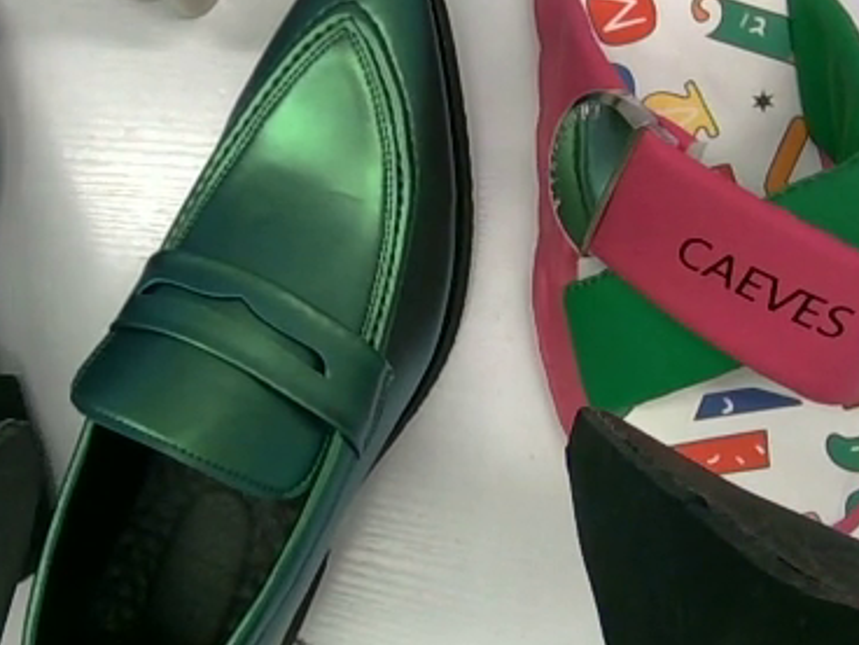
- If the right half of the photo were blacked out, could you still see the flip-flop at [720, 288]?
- No.
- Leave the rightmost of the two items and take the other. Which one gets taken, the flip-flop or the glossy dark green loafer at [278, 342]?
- The glossy dark green loafer.
